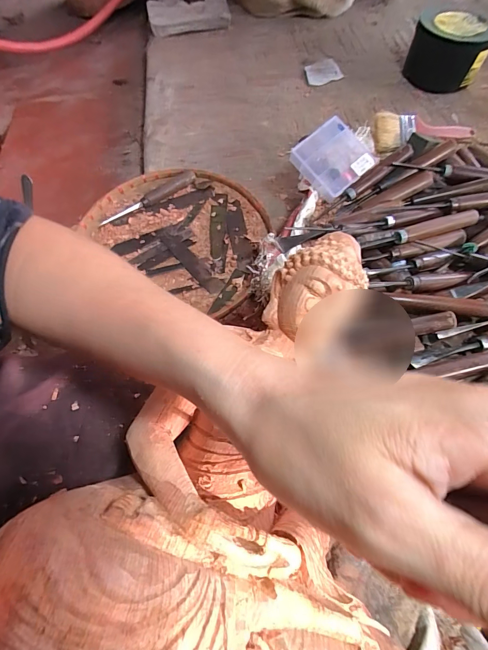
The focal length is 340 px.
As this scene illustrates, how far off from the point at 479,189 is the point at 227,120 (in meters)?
0.482

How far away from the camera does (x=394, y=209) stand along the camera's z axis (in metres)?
0.427

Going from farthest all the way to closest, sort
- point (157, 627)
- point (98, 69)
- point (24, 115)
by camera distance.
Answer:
1. point (98, 69)
2. point (24, 115)
3. point (157, 627)

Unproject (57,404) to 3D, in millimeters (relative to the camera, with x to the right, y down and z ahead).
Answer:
(-149, 63, 268)

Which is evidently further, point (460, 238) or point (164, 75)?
point (164, 75)

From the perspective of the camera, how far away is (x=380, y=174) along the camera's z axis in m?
0.461

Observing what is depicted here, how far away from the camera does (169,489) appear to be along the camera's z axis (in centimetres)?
17.9

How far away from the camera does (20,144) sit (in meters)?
0.740

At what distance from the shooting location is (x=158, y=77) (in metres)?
0.774

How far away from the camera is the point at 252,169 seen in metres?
0.603

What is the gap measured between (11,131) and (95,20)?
552 millimetres

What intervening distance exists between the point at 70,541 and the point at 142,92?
996 millimetres

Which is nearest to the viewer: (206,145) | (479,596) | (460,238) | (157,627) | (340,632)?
(479,596)

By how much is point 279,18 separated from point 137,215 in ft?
2.514

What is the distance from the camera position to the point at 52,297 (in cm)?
18.4

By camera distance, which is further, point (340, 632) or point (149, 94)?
point (149, 94)

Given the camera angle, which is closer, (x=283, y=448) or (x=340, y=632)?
(x=283, y=448)

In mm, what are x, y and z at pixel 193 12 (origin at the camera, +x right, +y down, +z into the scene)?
(-131, -813, 876)

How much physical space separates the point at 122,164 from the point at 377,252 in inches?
22.21

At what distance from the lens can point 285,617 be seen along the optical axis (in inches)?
6.21

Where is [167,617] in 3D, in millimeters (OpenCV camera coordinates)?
(-30, 116, 133)

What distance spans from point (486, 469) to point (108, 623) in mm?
140

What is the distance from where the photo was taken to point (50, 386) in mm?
270
